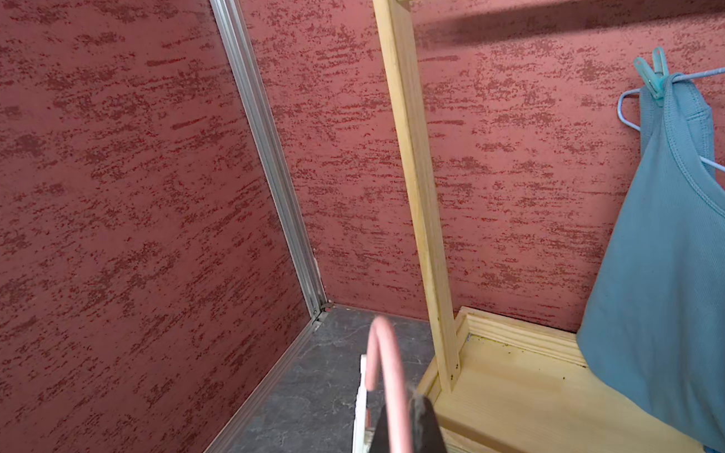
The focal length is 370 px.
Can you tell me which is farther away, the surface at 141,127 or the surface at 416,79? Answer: The surface at 141,127
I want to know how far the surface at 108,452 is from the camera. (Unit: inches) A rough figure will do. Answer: 23 inches
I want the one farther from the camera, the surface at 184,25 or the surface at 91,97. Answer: The surface at 184,25
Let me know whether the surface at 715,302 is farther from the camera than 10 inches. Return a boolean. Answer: True
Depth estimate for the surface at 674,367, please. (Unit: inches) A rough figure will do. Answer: 17 inches
